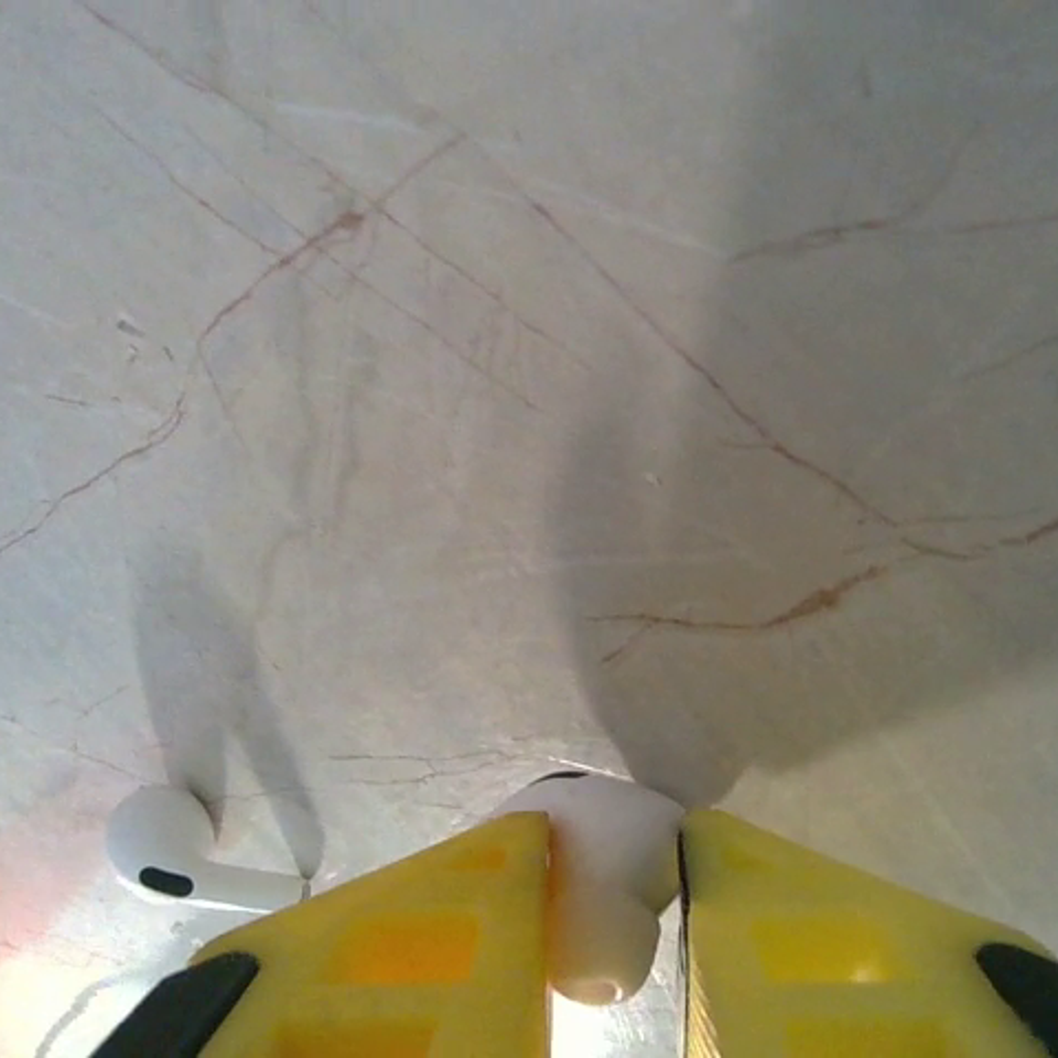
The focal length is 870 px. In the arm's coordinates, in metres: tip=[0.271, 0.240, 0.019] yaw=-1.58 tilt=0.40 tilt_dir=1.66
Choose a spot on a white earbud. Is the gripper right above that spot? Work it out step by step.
White earbud: at (613, 827)
Where the gripper would land: (614, 858)
Offset right in the image ~ -0.001 m
Offset up in the image ~ 0.001 m
Image right, in the arm's axes = (cos(yaw), sin(yaw)) = (cos(-1.58), sin(-1.58)) = (-0.009, -1.000)
Image up, in the arm's axes = (-sin(yaw), cos(yaw)) = (1.000, -0.009)
Move = offset right * image right + offset up * image up = -0.001 * (-0.009, -1.000) + 0.001 * (1.000, -0.009) = (0.001, 0.001) m
Target = tip + move = (0.271, 0.240) + (0.001, 0.001) = (0.272, 0.241) m
Distance to move = sqrt(0.001**2 + 0.001**2) = 0.001 m
Lined up (within 0.02 m)? 0.001 < 0.02, so yes
